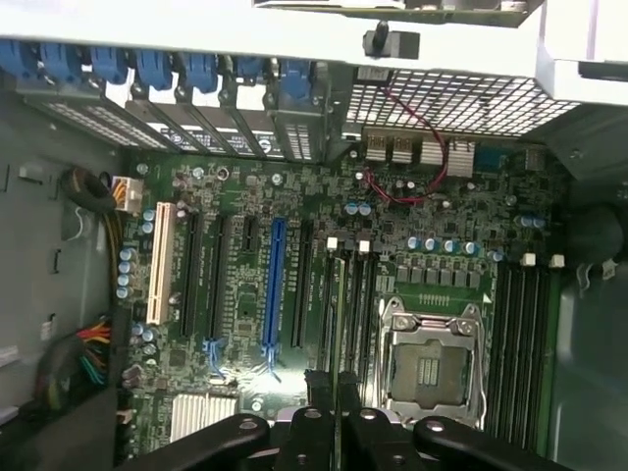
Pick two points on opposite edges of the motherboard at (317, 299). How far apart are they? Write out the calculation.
Actual span ~ 27.4 cm
Edge pixels: (122, 304), (496, 296)
Span in the image = sqrt((496 - 122)**2 + (304 - 296)**2) = 374 px
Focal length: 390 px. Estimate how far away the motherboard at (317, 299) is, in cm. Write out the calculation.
Distance from the camera = focal length * actual span / span in the image = 390 * 27.4 / 374 = 28.6 cm
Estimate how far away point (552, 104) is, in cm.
18.9
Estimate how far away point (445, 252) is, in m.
0.28
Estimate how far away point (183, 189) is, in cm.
28.5
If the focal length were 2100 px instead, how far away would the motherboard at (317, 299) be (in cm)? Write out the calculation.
Distance from the camera = focal length * actual span / span in the image = 2100 * 27.4 / 374 = 153.9 cm
